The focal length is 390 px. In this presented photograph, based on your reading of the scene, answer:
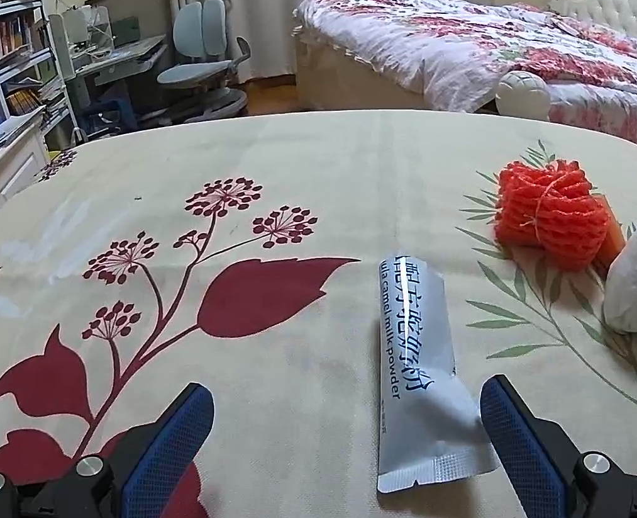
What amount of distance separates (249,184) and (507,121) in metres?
0.273

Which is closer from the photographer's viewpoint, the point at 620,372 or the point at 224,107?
the point at 620,372

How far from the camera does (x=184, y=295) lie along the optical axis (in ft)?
0.652

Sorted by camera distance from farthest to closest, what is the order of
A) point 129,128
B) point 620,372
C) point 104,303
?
point 129,128 → point 104,303 → point 620,372

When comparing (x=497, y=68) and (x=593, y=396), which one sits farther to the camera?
(x=497, y=68)

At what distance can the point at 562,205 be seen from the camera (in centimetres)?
16.5

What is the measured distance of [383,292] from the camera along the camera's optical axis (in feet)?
0.503

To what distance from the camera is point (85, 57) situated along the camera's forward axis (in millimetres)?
1605

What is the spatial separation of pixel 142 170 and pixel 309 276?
0.752 ft

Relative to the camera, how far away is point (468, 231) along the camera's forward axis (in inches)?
8.57

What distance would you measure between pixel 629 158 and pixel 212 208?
1.331 feet

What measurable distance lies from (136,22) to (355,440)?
9.664ft

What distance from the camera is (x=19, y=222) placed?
0.296 meters

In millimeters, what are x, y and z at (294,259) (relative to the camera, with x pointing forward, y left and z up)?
(212, 13, 0)

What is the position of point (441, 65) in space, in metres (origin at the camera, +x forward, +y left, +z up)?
(0.623, -0.220, 0.359)

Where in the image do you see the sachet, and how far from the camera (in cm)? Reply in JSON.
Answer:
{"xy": [419, 370], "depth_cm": 12.5}

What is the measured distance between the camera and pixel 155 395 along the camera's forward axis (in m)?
0.152

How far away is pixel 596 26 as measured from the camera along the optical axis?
1.283m
